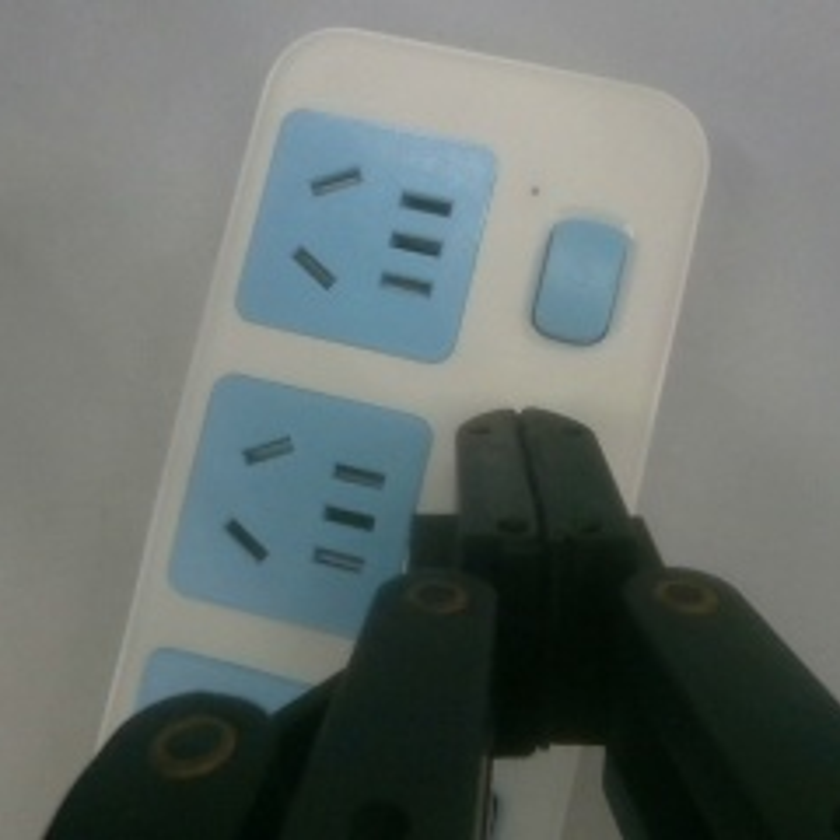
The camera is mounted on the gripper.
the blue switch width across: 1 cm.
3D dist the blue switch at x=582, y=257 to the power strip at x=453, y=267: 2 cm.
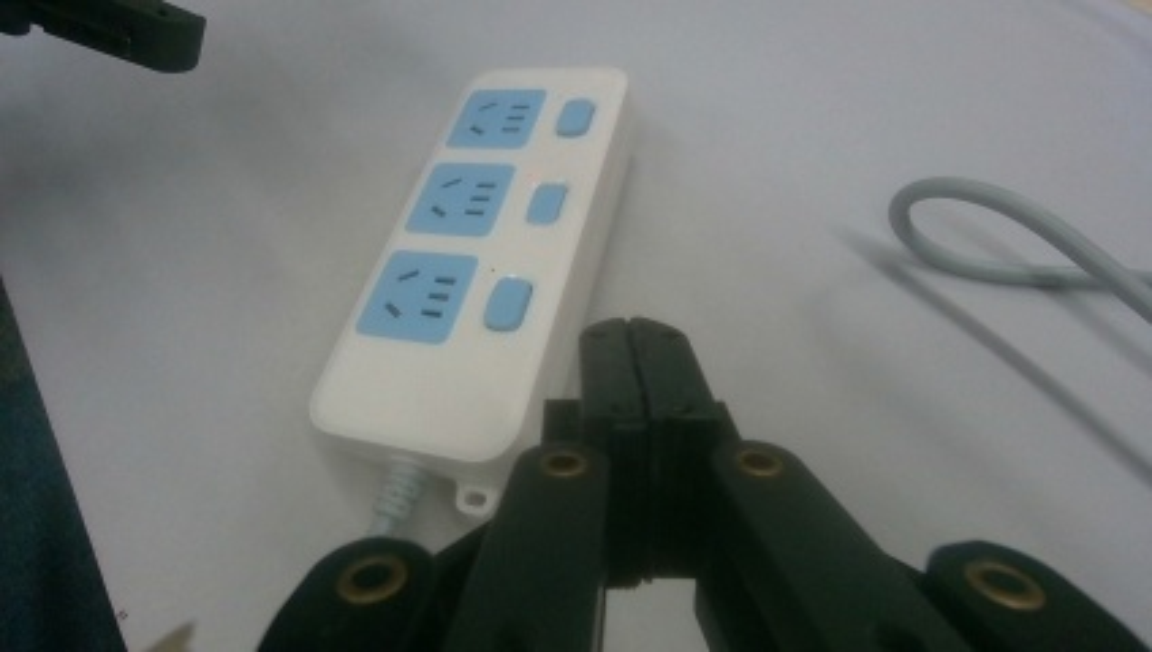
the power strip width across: 7 cm.
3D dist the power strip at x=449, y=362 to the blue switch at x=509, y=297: 3 cm.
